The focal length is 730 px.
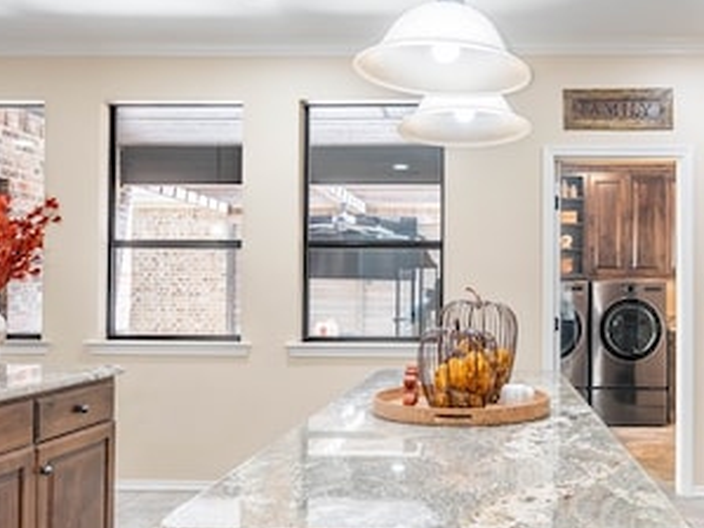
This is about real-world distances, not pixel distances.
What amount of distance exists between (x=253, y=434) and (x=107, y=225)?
1.46 metres

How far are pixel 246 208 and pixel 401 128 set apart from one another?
1.92 meters

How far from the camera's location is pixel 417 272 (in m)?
4.19

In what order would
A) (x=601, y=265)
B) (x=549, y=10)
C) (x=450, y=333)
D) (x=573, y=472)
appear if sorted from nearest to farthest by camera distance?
(x=573, y=472), (x=450, y=333), (x=549, y=10), (x=601, y=265)

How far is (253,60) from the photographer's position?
170 inches

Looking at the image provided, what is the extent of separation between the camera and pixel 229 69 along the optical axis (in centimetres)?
434

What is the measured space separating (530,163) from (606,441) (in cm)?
275

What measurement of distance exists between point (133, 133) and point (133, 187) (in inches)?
12.3

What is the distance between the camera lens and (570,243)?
6.01 m

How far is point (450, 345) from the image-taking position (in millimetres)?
1675

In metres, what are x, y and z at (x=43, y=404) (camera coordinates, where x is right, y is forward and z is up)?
(-0.96, 2.52, -0.46)

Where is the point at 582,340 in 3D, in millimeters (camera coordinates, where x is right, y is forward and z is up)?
(1950, 5862, -644)

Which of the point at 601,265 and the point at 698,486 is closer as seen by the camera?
the point at 698,486

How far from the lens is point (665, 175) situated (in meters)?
5.86

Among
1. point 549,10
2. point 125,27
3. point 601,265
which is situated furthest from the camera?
point 601,265

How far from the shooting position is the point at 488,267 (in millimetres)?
4006

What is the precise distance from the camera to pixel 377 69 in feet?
5.57

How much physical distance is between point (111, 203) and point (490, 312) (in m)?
2.31

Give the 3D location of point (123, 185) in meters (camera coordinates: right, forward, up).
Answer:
(-1.28, 4.56, 0.45)

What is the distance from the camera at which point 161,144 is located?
4535 mm

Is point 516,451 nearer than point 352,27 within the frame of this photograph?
Yes

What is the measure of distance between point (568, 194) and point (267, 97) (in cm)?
294
